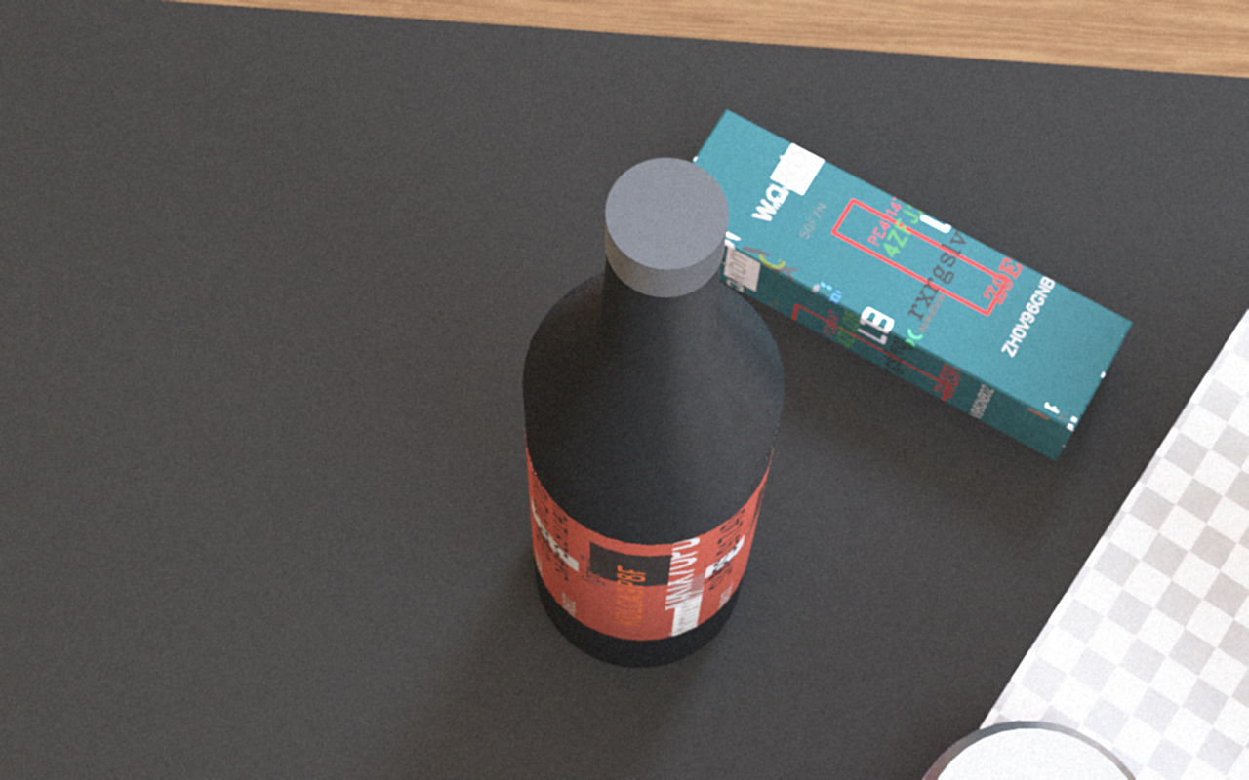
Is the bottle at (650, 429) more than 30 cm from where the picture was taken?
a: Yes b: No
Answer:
a: Yes
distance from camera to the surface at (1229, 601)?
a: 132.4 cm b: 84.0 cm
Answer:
b: 84.0 cm
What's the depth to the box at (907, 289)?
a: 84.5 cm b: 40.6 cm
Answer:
a: 84.5 cm
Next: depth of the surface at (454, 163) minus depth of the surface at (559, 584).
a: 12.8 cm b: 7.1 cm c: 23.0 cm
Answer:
a: 12.8 cm
